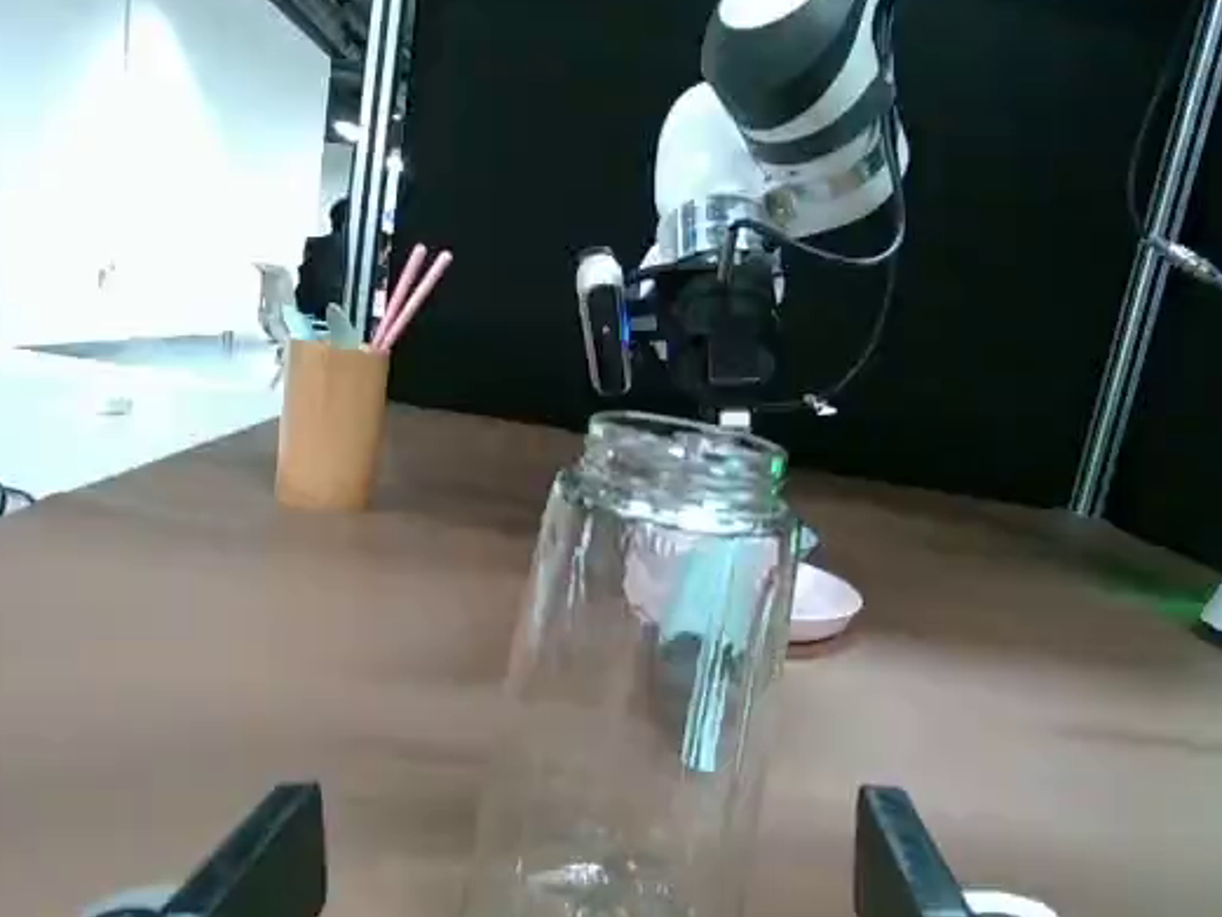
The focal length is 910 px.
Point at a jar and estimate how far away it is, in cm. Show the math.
Location: (641, 843)
Endpoints: (503, 707), (766, 757)
Span in the image = sqrt((766 - 503)^2 + (757 - 707)^2) = 268 px
True span: about 7.8 cm
Depth = focal length * true span / span in the image = 910 * 7.8 / 268 = 26.5 cm
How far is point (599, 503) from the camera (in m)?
0.247
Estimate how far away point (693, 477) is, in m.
0.243
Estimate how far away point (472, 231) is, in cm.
133.1
